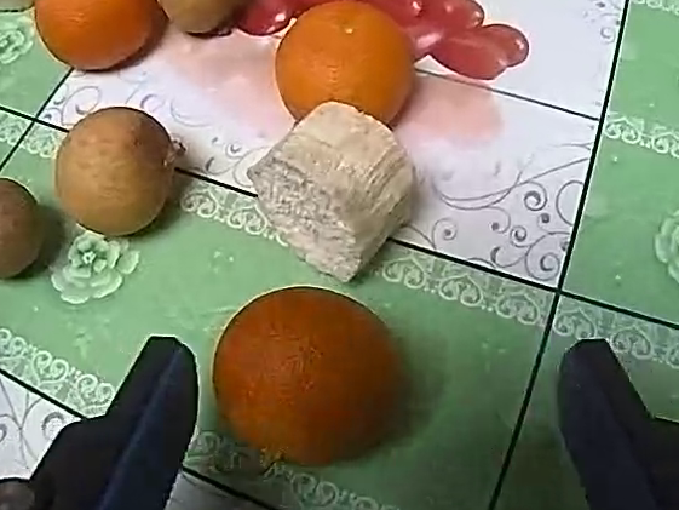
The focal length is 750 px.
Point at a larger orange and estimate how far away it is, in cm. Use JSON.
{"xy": [346, 50], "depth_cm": 15.7}
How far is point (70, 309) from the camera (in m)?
0.146
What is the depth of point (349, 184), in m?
0.133
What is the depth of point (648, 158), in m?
0.164
